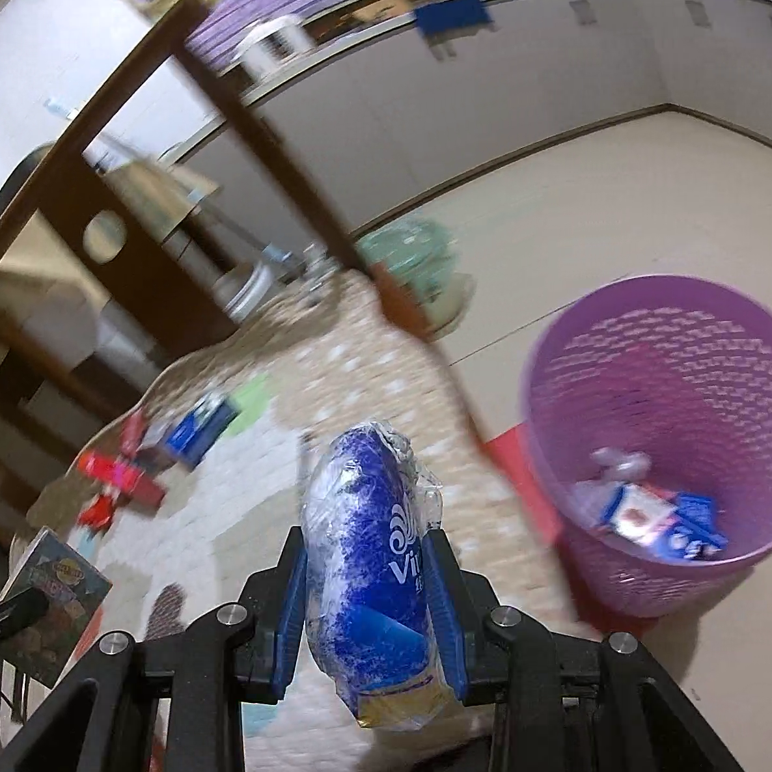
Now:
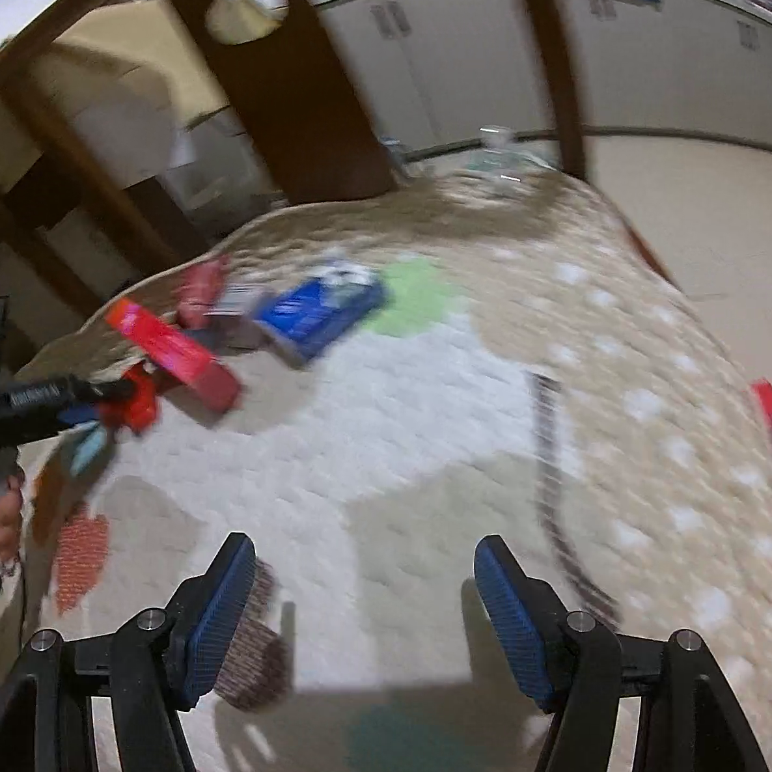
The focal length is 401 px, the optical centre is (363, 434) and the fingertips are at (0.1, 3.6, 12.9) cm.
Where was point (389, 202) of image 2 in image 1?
[236, 339]
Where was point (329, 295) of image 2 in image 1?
[197, 420]
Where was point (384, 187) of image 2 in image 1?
[233, 328]
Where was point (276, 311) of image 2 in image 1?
[172, 438]
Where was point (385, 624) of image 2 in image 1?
[229, 601]
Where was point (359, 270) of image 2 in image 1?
[215, 397]
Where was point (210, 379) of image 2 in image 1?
[145, 491]
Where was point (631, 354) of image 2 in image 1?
[365, 396]
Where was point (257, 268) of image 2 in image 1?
[171, 407]
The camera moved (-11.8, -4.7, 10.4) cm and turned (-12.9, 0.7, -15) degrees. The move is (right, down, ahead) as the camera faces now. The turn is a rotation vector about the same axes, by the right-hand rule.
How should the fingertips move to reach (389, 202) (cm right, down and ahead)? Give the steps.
In image 1: (236, 339)
Lens distortion: too large to triangulate
Depth: about 26.7 cm
Right of the camera: about 2.0 cm
Down from the camera: about -17.6 cm
Offset = (right, down, depth) - fingertips = (2.0, -17.6, 26.7) - (0.1, 3.6, 12.9) = (1.9, -21.2, 13.8) cm
Would the fingertips close on that exact spot? no
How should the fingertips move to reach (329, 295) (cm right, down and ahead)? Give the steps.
In image 1: (197, 420)
Lens distortion: too large to triangulate
Depth: about 22.6 cm
Right of the camera: about -2.0 cm
Down from the camera: about -8.3 cm
Offset = (right, down, depth) - fingertips = (-2.0, -8.3, 22.6) - (0.1, 3.6, 12.9) = (-2.1, -11.9, 9.7) cm
Would the fingertips close on that exact spot? no
